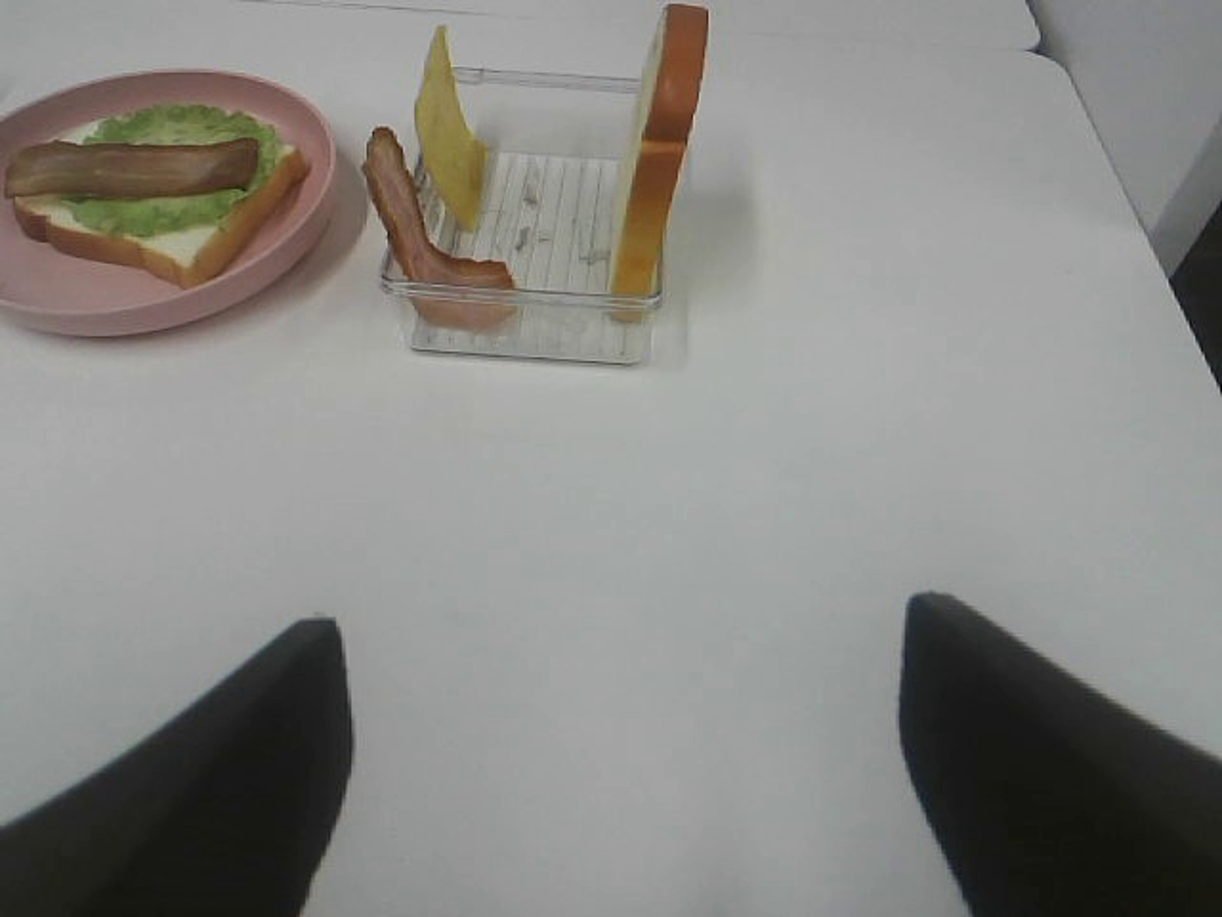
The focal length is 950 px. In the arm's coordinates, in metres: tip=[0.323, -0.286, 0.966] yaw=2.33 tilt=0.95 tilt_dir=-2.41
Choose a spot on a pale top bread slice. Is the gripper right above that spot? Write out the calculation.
Pale top bread slice: at (652, 163)
Spot straight below the gripper: (572, 915)
Error right in the picture: about 0.031 m
Error up in the picture: about 0.289 m
Picture right, in the arm's axes = (cos(yaw), sin(yaw)) = (cos(2.33), sin(2.33)) = (-0.688, 0.725)
Picture up, in the arm's axes = (-sin(yaw), cos(yaw)) = (-0.725, -0.688)
Move = error right * picture right + error up * picture up = 0.031 * (-0.688, 0.725) + 0.289 * (-0.725, -0.688) = (-0.231, -0.176) m
Target = tip + move = (0.323, -0.286) + (-0.231, -0.176) = (0.092, -0.462) m
Length of the move = sqrt((-0.231)^2 + (-0.176)^2) = 0.290 m
Lined up (within 0.02 m)? 0.290 >= 0.02, so no
